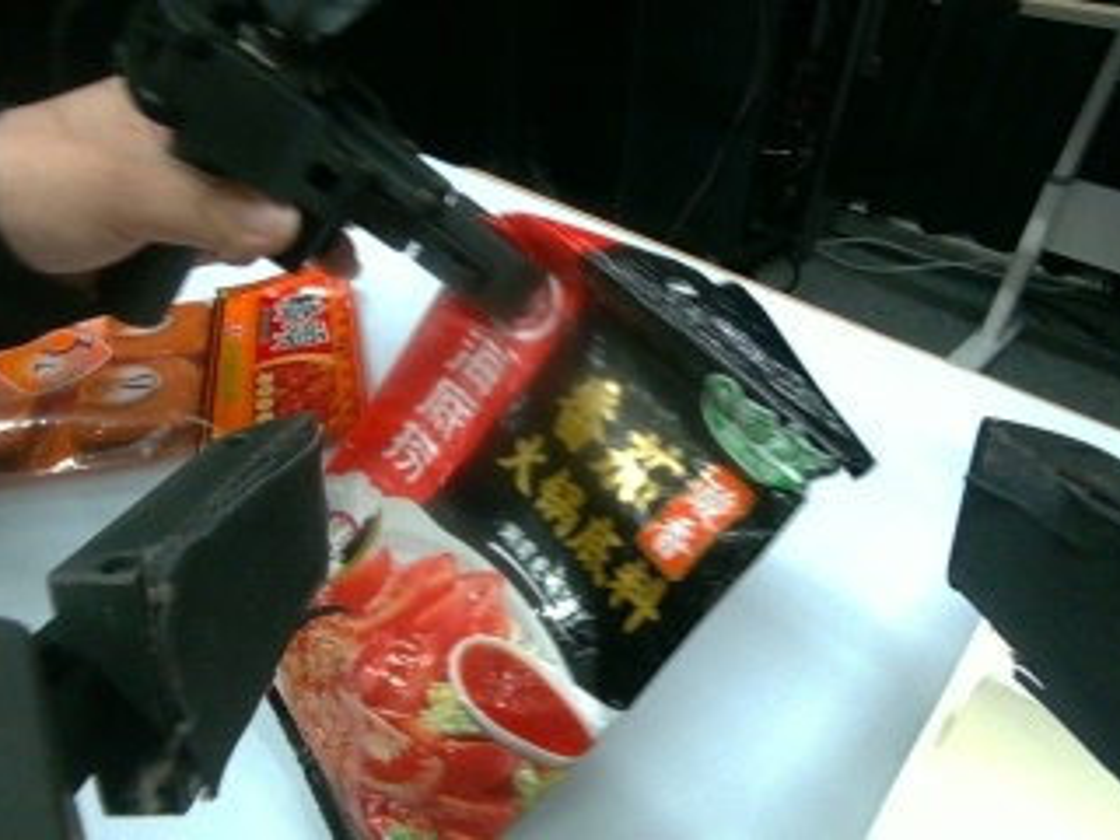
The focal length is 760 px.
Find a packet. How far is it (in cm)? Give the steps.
Position in the image: (593, 446)
Edge pixels: (295, 740), (740, 289)
Span in the image = √((740 - 295)² + (740 - 289)²) = 634 px
Actual span ≈ 20.3 cm
Distance from the camera = focal length × actual span / span in the image = 760 × 20.3 / 634 = 24.3 cm
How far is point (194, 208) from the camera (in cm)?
22.5
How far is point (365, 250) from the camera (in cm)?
58.6
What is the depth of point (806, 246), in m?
1.907
